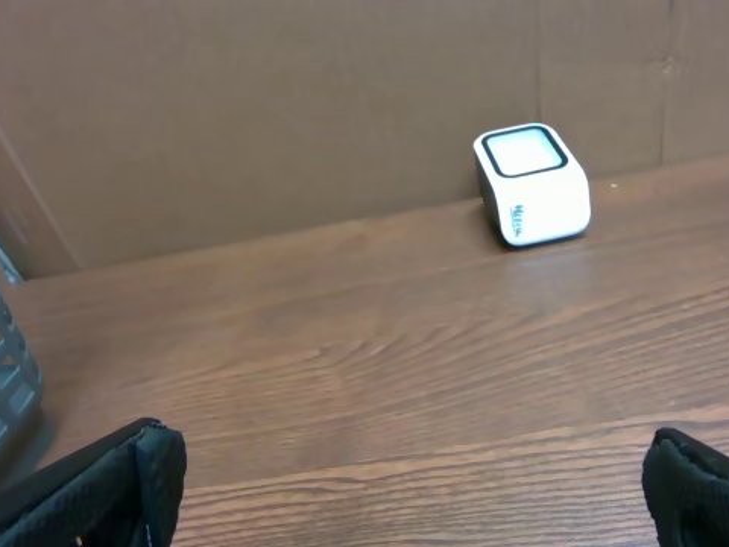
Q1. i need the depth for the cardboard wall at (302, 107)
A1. The cardboard wall at (302, 107) lies at roughly 22.9 in from the camera.

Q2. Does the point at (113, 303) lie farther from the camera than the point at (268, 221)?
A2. Nope.

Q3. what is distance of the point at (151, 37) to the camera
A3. The point at (151, 37) sits 21.9 in from the camera.

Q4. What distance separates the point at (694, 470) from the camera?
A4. Along the camera's viewing axis, the point at (694, 470) is 2.9 in out.

